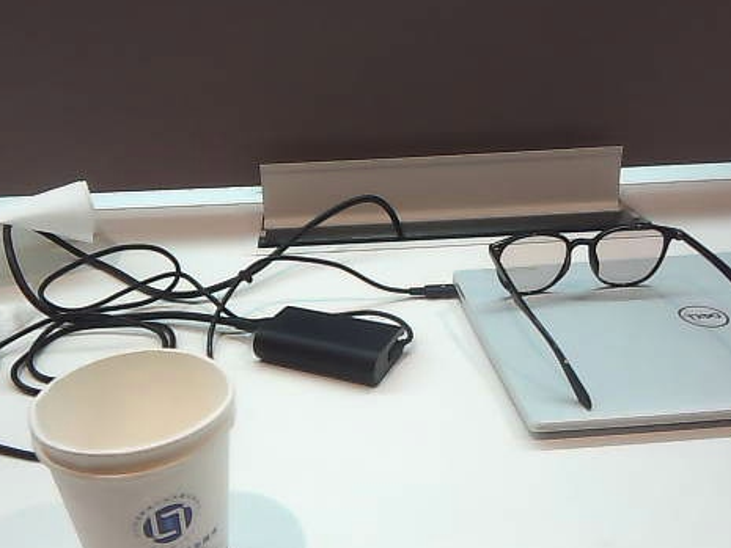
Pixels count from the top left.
Query: Which is closer to the camera if you compare pixel (191,506) and pixel (323,132)? Answer in JSON.
Result: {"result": "pixel (191,506)"}
Query: Which is closer to the camera if you compare pixel (11,247) and pixel (307,383)? Answer in JSON.
Result: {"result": "pixel (307,383)"}
Query: Is pixel (5,116) less than 60 inches out from the lens? Answer in JSON.
Result: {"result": true}
Query: In this photo, does pixel (134,58) lie less than 10 inches from the point the shot was taken from? Answer in JSON.
Result: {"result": false}
Query: Estimate depth: pixel (124,192). I need it in inches. Answer in JSON.
Result: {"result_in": 30.5}
